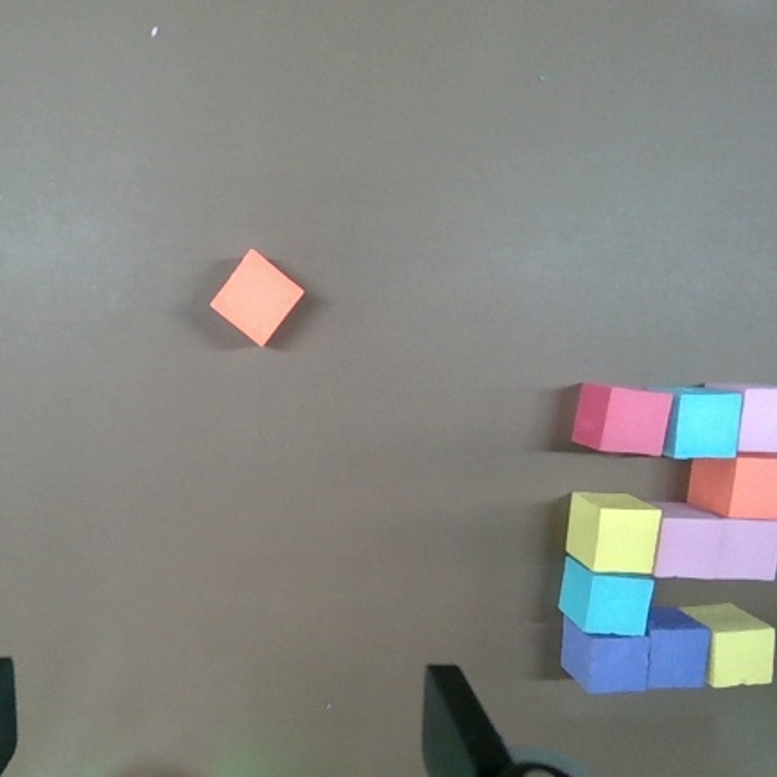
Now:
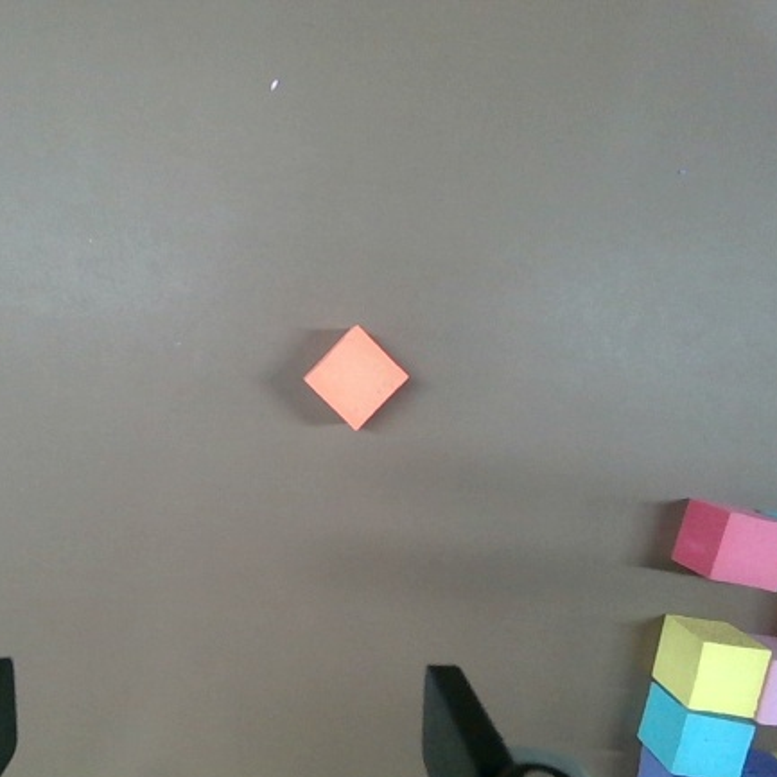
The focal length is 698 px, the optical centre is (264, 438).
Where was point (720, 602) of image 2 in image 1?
[621, 474]
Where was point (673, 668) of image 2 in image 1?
[579, 538]
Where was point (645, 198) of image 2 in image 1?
[511, 106]
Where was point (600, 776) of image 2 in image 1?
[529, 648]
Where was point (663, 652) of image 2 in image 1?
[572, 526]
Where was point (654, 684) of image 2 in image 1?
[567, 558]
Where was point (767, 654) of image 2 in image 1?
[657, 513]
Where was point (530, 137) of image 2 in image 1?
[399, 59]
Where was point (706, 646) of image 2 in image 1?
[603, 513]
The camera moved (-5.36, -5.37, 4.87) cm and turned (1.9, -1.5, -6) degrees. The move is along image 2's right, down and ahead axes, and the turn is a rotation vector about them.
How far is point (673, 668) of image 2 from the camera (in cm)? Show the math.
Match in image 1: (579, 538)
Lens distortion: small
Corrected for the turn = (579, 538) rotated by (-1.9, 1.5, 6) degrees = (590, 597)
Shift in x = 590 − 673 = -83 px
Pixels from centre = 590 − 264 = 326 px
Depth = (focal length × move right − pixels from centre × move ahead) ÷ shift = (698 × (-5.36) − 326 × 4.87) ÷ (-83) = (-3741.28 − 1587.62) ÷ (-83) = -5328.9 ÷ (-83) = 64.2 cm
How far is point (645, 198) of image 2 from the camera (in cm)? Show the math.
Match in image 1: (511, 106)
Lens distortion: small
Corrected for the turn = (511, 106) rotated by (-1.9, 1.5, 6) degrees = (560, 159)
Shift in x = 560 − 645 = -85 px
Pixels from centre = 560 − 264 = 296 px
Depth = (focal length × move right − pixels from centre × move ahead) ÷ shift = (698 × (-5.36) − 296 × 4.87) ÷ (-85) = (-3741.28 − 1441.52) ÷ (-85) = -5182.8 ÷ (-85) = 61.0 cm
